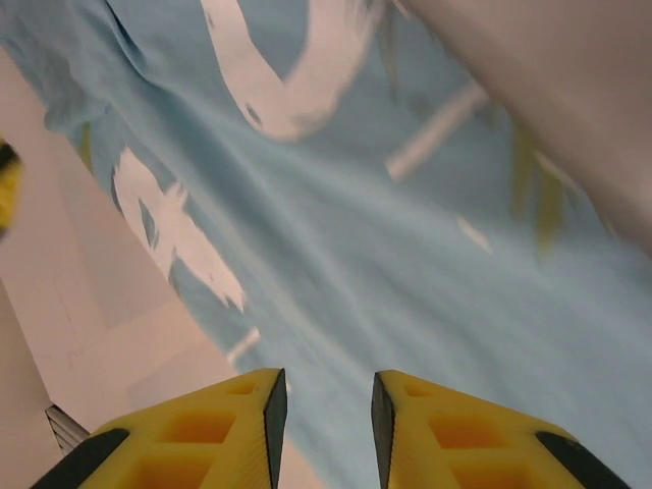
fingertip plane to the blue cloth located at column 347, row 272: 8.1 centimetres
